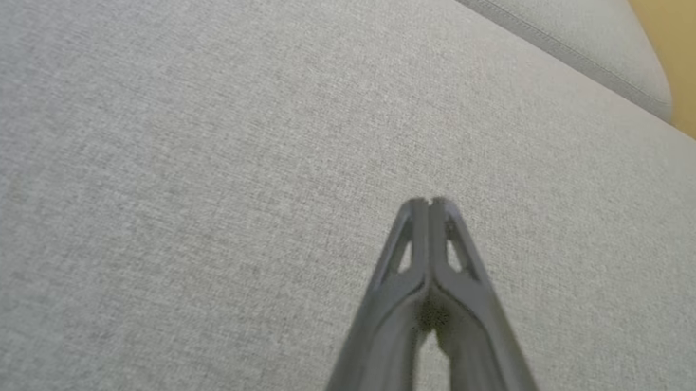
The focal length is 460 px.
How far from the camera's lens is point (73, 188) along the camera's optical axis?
0.585ft

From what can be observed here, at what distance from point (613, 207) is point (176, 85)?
270 millimetres

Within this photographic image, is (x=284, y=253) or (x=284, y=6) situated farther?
(x=284, y=6)

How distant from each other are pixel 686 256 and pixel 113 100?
35.2 centimetres

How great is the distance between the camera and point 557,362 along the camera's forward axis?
0.21 m

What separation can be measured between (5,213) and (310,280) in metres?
0.10

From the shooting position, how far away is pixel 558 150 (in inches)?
11.93

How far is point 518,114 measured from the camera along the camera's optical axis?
0.31 m

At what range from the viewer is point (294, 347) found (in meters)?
0.17

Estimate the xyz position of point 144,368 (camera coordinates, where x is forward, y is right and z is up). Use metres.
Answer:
(0.157, -0.062, -0.054)

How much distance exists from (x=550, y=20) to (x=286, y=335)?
22.51 inches

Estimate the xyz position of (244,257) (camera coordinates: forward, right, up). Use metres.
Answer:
(0.185, -0.038, -0.023)

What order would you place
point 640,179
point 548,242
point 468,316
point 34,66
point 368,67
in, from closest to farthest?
point 468,316 < point 34,66 < point 548,242 < point 368,67 < point 640,179

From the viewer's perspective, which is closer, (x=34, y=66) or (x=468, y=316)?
(x=468, y=316)

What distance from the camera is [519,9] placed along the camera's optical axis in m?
0.56

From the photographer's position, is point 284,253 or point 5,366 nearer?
point 5,366

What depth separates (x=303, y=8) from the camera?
0.958ft

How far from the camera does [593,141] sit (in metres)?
0.33

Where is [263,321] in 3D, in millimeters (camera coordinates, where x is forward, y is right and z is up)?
(176, -30, -45)

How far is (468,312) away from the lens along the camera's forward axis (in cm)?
7.2

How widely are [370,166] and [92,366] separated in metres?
0.13

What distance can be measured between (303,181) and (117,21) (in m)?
0.12

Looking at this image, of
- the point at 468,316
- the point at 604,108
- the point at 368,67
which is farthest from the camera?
the point at 604,108
